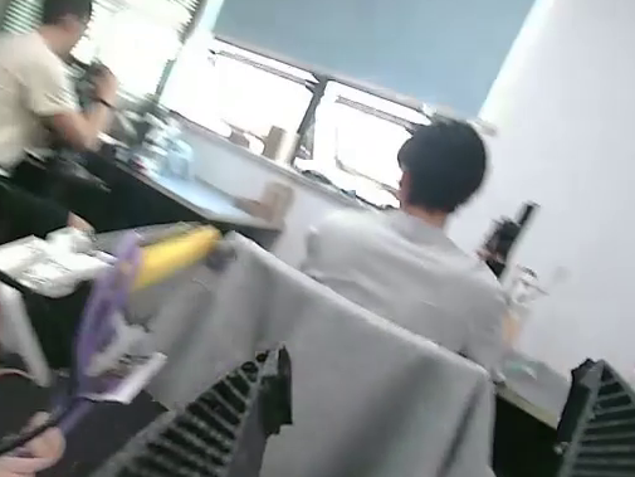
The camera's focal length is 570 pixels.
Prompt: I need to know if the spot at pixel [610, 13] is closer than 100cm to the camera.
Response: No

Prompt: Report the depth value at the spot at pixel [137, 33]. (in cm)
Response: Close to 341cm.

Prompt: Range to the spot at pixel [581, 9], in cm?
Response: 221cm, roughly.

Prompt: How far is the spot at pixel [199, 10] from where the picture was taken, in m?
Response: The depth is 3.49m.

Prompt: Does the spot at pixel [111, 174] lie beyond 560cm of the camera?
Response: No

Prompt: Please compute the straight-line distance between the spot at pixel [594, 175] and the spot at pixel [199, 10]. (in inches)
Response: Around 98in, point to point.

